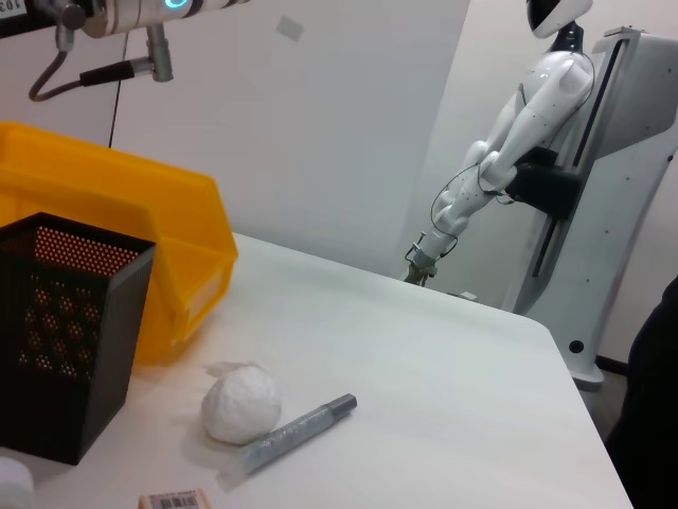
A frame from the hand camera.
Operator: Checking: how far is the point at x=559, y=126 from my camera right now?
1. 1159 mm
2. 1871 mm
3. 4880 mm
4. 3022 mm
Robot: 2
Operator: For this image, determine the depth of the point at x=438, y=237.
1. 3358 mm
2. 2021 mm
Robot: 2
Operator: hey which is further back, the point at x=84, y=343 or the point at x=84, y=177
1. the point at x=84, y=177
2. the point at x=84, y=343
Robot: 1
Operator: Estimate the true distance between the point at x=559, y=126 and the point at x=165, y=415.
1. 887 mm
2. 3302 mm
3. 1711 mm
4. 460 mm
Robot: 3
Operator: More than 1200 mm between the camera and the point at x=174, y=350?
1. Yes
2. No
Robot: 2
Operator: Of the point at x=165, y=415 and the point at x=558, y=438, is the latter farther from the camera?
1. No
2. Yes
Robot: 2
